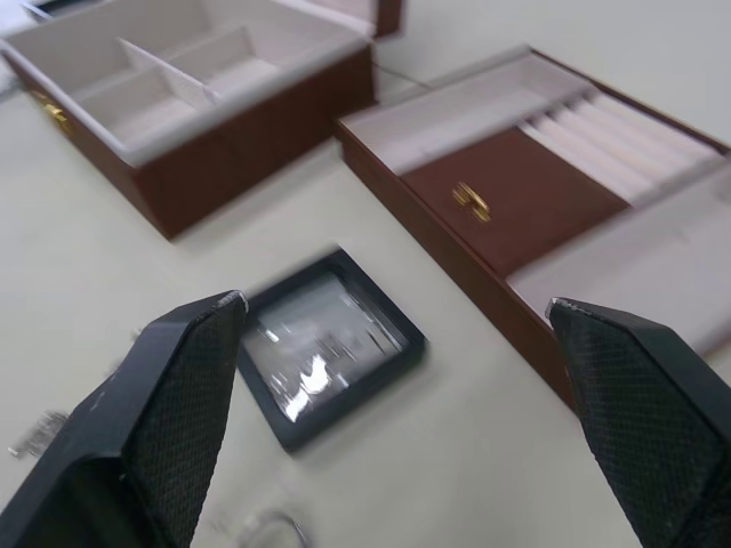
Give the 3D distance separating the point at column 457, row 117 and the point at column 504, row 96. [m]
0.036 m

What's the camera depth reading for the point at column 497, row 215, in m?
0.204 m

Give me the range from the camera to the point at column 286, row 204. [m]
0.264 m

Please compare the point at column 223, row 147 and the point at column 440, row 123 and say which is nearer to the camera.
the point at column 223, row 147

Out of the point at column 206, row 370 and the point at column 457, row 117, which one is the farther away?
the point at column 457, row 117

What's the distance from my viewpoint to the point at column 504, row 96, in m?
0.292 m

What is the distance between the point at column 440, row 123 and the point at column 497, row 215, measured point to point, in m?
0.107 m

